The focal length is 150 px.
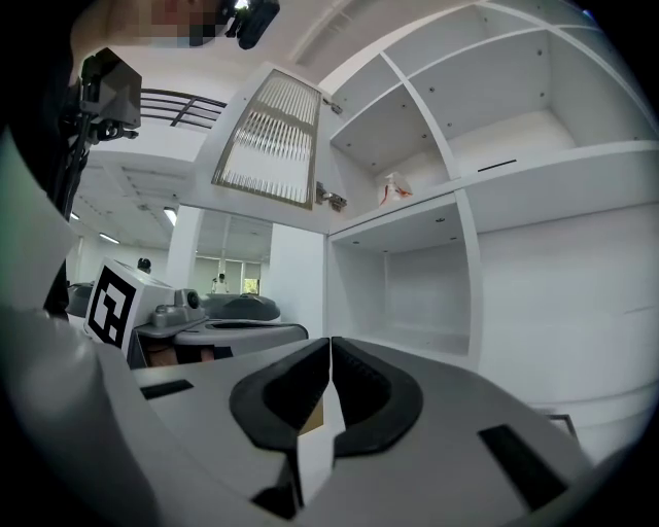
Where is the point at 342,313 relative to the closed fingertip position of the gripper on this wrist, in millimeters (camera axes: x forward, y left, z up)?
(243, -33, -67)

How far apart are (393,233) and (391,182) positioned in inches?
3.94

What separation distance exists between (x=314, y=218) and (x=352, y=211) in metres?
0.147

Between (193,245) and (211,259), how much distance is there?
161.19 inches

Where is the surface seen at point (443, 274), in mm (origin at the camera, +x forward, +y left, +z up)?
(358, -296, -33)

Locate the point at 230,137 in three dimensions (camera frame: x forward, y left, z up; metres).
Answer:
(0.239, 0.211, 0.260)

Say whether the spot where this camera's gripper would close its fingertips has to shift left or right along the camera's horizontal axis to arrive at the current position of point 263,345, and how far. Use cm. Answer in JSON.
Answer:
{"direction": "left", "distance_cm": 4.5}

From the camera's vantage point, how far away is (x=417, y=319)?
15.66 inches

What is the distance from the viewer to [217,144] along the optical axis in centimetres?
22.3

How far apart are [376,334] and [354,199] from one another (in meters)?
0.405

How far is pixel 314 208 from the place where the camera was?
348 mm

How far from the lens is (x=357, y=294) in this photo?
15.33 inches

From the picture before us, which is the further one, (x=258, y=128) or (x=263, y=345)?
(x=258, y=128)

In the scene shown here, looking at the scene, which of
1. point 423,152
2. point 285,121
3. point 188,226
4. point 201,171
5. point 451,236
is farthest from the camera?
point 188,226

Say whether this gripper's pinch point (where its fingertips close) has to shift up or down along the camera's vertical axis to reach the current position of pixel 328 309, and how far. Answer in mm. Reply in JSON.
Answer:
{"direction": "down", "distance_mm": 50}

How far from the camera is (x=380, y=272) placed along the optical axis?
465mm

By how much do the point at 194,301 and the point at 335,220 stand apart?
33.4cm

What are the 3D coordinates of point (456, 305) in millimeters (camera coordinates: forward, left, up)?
(321, -315, -109)

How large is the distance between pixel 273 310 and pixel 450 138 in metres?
1.111

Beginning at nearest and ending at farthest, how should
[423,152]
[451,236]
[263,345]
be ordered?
[263,345] → [451,236] → [423,152]

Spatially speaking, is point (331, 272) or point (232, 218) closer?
point (331, 272)

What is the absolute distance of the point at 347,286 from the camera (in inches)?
14.57

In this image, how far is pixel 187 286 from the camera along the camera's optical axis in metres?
1.071

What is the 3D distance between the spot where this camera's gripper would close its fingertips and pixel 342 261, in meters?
0.270

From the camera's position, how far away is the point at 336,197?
381mm

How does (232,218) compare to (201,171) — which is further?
(232,218)

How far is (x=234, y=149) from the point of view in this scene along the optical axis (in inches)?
9.66
